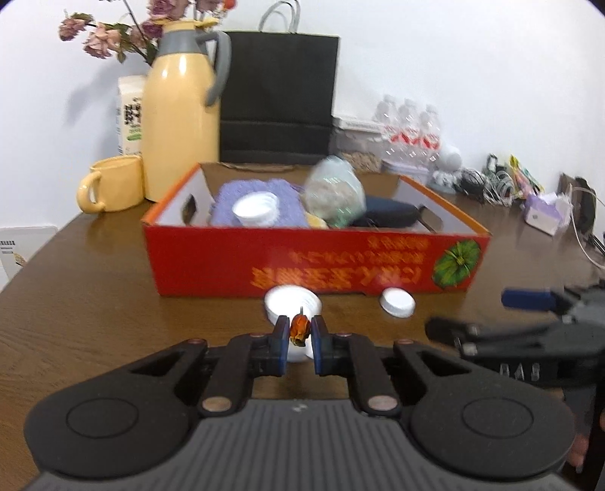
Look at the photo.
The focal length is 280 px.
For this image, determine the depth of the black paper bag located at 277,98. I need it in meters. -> 0.502m
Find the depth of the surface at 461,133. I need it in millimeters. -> 678mm
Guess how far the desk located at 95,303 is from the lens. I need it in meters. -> 0.207m
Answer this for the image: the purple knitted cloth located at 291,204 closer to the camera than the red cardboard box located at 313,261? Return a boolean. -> false
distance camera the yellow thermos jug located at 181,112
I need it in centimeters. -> 36.2cm
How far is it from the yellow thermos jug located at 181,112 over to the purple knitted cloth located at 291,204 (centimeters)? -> 25.3cm
